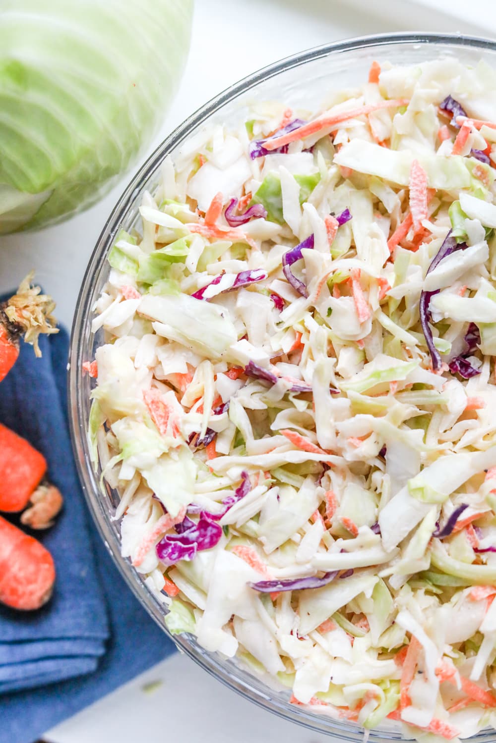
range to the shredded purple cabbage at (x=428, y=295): 13.3 inches
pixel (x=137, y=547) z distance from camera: 13.0 inches
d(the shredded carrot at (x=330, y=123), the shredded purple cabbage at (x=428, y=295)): 2.6 inches
